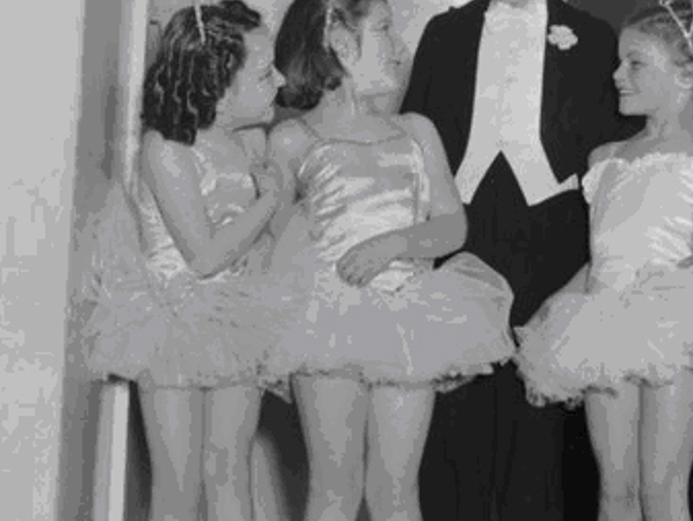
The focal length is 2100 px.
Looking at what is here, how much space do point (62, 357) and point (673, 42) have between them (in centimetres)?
116

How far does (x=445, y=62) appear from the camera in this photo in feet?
12.0

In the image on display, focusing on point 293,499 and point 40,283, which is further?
point 293,499

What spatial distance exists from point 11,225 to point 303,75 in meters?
0.69

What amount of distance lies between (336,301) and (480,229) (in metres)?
0.44

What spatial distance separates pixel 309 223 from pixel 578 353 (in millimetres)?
488

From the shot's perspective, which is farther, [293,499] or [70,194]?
[293,499]

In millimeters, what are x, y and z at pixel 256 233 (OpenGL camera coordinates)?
(-141, 41, -3288)

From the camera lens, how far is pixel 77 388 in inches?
121

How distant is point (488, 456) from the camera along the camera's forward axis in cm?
346

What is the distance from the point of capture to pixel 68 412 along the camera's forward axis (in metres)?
3.00

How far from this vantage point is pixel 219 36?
133 inches

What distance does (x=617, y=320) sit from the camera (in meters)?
3.17

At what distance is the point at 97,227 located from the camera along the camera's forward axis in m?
3.18

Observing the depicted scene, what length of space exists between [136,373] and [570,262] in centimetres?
80

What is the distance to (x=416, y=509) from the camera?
3214mm

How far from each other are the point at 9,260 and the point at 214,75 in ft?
1.88

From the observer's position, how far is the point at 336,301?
10.5 feet

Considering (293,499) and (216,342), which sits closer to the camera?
(216,342)

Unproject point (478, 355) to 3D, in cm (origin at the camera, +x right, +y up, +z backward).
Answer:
(20, -14, -318)

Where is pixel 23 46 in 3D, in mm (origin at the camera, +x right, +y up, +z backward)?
(-453, 300, -2992)
